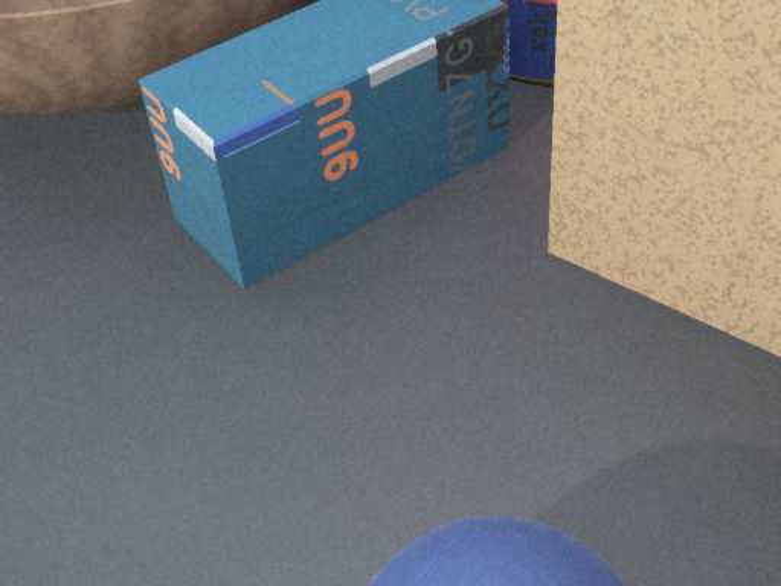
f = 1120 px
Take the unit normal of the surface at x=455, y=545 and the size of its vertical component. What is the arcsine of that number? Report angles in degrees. 62
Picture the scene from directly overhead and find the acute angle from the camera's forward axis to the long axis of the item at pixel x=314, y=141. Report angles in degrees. 57
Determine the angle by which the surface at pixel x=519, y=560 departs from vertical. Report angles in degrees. 74
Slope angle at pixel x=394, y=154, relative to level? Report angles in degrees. 90
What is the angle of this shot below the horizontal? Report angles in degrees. 44
